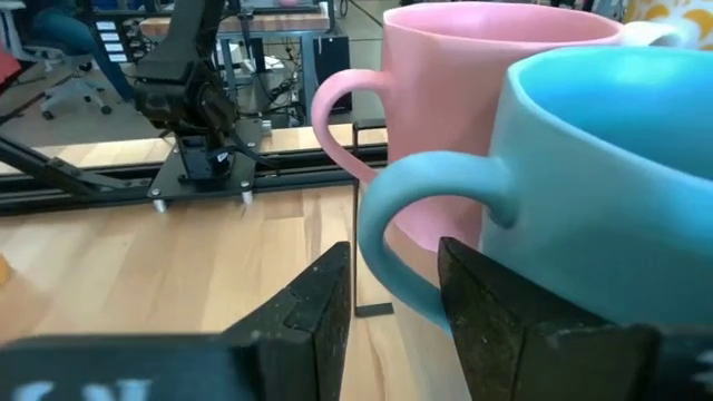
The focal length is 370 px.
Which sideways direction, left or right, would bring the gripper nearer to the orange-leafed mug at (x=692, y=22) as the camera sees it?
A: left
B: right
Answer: B
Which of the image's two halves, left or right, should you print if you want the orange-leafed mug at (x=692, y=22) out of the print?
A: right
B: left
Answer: B
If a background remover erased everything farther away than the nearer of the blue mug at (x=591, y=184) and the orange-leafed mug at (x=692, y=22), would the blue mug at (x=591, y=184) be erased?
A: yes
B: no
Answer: B
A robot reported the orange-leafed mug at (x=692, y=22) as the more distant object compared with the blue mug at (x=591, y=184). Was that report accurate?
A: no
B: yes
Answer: B
